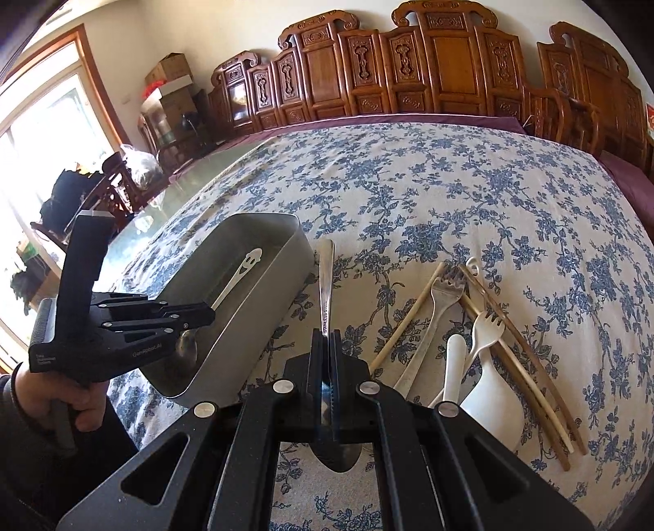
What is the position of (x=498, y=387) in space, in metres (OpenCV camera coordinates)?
(0.111, 0.071, 0.121)

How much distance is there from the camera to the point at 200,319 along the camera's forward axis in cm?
21.4

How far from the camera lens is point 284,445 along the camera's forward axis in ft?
0.499

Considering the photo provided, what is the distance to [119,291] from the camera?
375mm

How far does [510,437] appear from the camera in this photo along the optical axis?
91mm

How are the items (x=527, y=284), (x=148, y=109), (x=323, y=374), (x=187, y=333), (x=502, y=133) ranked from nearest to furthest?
(x=323, y=374) < (x=527, y=284) < (x=187, y=333) < (x=502, y=133) < (x=148, y=109)

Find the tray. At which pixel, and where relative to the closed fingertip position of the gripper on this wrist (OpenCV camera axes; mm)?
[262, 323], offset (-55, 4, 77)

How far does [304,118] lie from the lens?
4.239 feet

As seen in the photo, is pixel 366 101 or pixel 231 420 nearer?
pixel 231 420

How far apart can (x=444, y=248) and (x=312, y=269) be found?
14.1 centimetres

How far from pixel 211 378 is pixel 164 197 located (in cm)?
80.7

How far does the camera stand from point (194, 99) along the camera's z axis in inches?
59.73

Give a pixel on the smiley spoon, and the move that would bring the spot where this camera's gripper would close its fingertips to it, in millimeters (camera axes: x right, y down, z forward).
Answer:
[241,272], offset (-93, -40, 138)

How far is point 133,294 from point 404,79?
132.4cm

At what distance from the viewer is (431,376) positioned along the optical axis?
161mm

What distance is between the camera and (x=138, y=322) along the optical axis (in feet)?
0.497

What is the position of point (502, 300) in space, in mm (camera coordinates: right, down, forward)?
(154, 22, 181)

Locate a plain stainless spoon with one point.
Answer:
(326, 278)

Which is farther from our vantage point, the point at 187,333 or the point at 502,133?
the point at 502,133

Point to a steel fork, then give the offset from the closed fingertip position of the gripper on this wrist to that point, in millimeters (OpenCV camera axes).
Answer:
[440, 311], offset (95, -7, 66)

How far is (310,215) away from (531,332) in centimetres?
29.7
